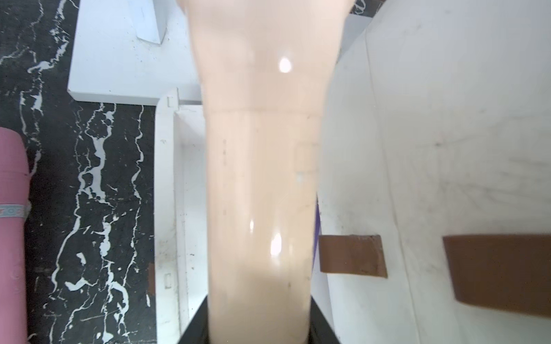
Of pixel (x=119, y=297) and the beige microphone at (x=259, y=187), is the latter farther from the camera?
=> No
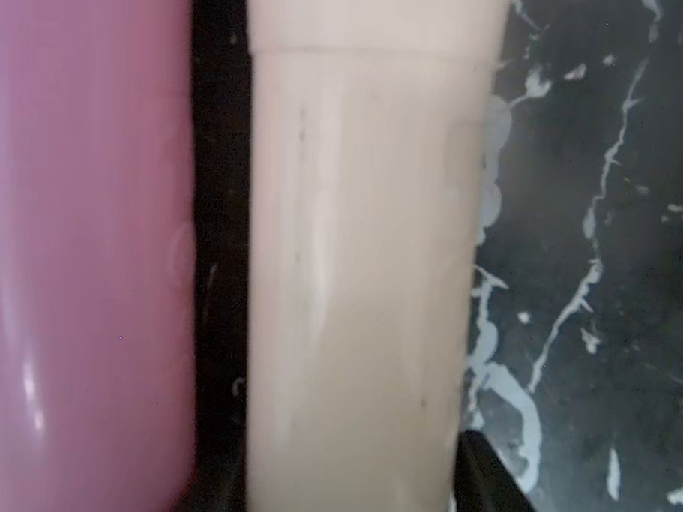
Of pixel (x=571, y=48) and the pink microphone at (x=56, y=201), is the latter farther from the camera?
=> No
